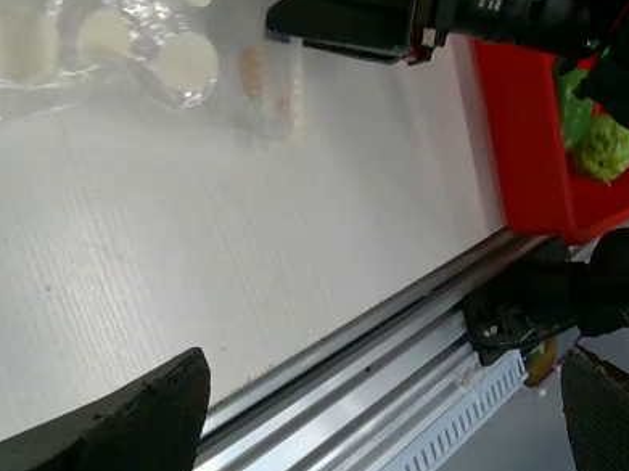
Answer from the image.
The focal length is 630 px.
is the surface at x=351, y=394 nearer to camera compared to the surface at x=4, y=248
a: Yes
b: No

b

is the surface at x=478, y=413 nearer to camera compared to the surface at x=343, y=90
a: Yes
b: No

b

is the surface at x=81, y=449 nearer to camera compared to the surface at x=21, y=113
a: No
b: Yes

b

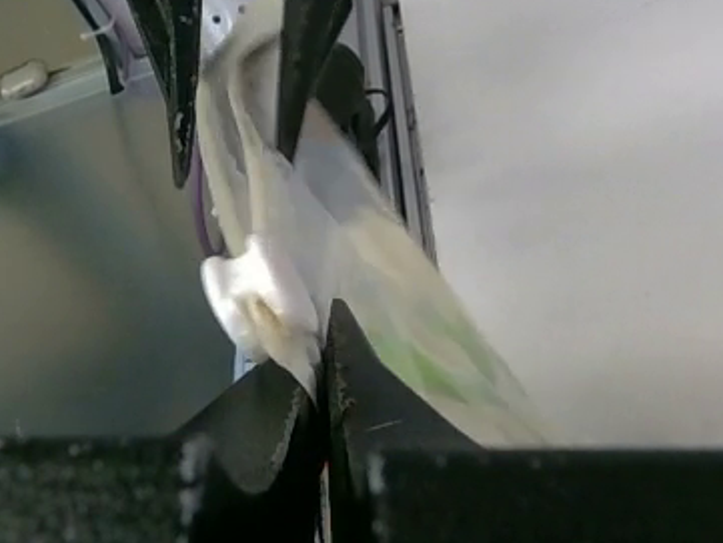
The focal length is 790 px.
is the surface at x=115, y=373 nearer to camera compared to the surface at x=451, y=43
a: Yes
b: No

a

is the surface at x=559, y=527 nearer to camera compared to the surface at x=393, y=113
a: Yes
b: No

a

